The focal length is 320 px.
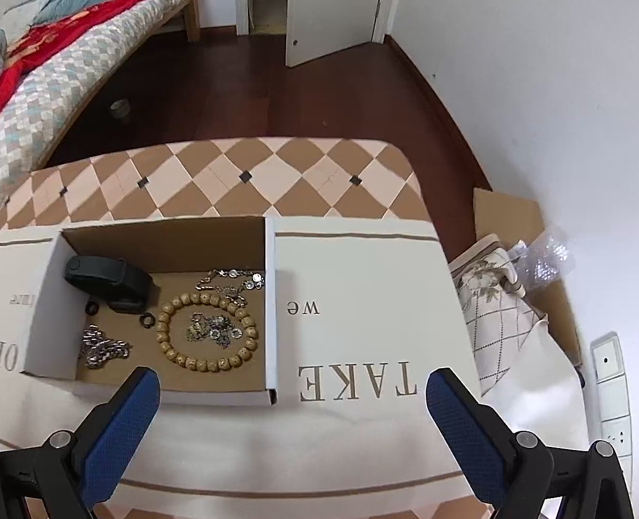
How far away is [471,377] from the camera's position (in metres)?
0.250

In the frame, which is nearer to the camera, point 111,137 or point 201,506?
point 201,506

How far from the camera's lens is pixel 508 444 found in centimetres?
6.4

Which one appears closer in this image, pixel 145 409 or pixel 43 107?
pixel 145 409

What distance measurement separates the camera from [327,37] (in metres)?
1.432

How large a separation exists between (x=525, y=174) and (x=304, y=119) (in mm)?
806

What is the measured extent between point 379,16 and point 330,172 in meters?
1.940

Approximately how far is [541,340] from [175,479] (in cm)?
69.7

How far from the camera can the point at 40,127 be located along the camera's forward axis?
411 millimetres

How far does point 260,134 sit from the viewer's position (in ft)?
3.529

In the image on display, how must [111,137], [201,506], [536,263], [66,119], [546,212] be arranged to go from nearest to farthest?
[201,506]
[66,119]
[536,263]
[546,212]
[111,137]

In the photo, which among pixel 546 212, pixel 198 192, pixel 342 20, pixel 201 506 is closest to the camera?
pixel 201 506

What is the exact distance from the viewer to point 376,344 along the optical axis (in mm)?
256

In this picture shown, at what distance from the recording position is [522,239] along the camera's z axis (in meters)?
0.670

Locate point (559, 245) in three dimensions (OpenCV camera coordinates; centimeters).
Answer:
(56.0, -4.1, 59.6)

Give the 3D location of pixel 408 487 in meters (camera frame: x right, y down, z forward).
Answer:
(0.073, 0.173, 0.196)

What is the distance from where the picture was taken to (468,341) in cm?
26.9

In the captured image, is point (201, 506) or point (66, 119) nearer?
point (201, 506)

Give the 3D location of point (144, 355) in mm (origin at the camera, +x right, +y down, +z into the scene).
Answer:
(-140, 77, 224)

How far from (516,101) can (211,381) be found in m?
1.054

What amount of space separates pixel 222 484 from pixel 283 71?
1.608 m

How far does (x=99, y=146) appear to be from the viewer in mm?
994

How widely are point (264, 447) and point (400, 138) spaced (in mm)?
1190
